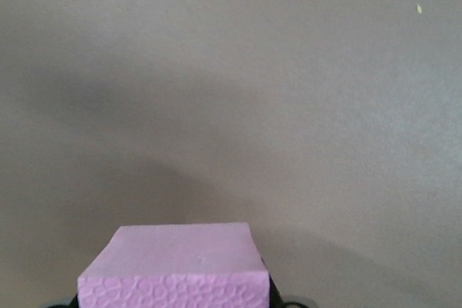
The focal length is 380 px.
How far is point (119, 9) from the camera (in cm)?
24.3
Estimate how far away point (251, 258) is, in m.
0.125
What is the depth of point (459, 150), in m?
0.215
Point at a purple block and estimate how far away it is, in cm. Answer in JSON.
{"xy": [173, 294], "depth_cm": 11.1}
